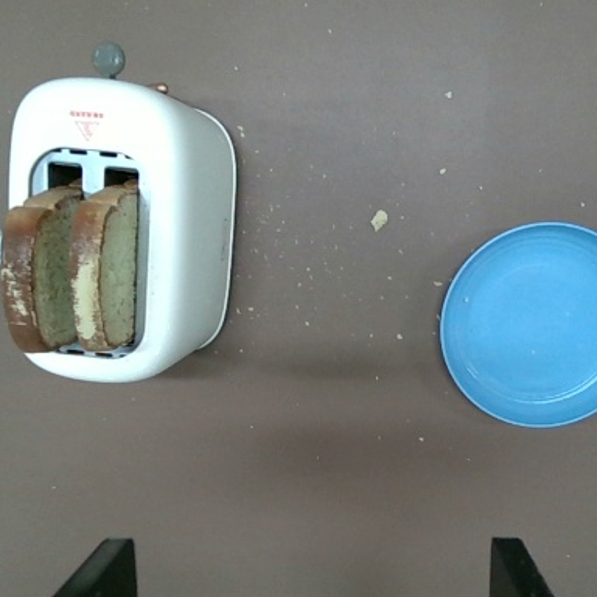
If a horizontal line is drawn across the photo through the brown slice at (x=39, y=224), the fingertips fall below it.
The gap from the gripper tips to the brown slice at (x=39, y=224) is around 0.309 m.
